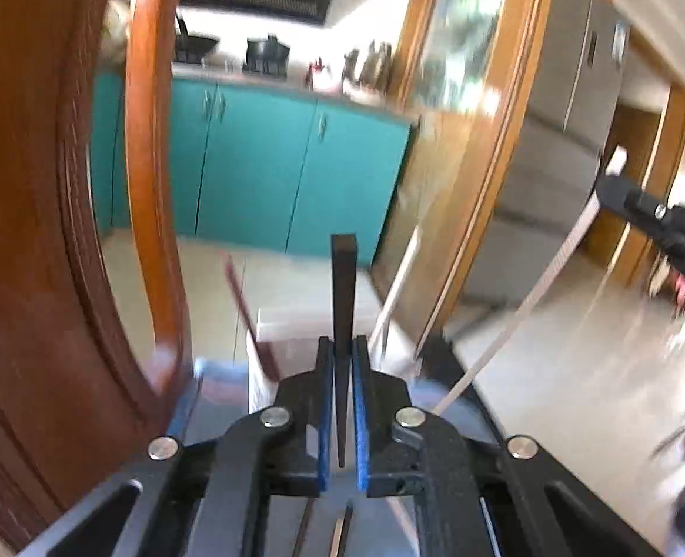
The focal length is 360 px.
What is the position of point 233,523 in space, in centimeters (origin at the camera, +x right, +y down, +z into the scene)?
(-1.9, 4.3, 5.0)

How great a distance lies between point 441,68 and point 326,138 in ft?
1.902

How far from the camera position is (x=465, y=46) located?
1107 mm

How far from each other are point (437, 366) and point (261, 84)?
1.259m

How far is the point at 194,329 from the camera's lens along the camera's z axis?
111.7cm

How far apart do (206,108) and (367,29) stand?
1007 millimetres

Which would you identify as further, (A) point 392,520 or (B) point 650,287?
(B) point 650,287

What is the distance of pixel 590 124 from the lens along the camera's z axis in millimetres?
1371

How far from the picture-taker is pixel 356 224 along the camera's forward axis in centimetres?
162.9

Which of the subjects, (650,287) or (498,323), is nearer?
(498,323)

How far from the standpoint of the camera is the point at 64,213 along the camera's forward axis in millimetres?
140

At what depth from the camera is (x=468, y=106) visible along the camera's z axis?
108.8 centimetres

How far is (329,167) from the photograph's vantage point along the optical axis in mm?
1465

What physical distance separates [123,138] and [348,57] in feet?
3.689

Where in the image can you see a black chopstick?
(342, 290)

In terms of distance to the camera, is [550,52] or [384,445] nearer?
[384,445]

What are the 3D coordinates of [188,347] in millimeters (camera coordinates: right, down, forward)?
(-156, 72, 340)

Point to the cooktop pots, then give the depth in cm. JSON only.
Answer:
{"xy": [267, 50], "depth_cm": 134.7}

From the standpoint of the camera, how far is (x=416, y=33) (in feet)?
4.934
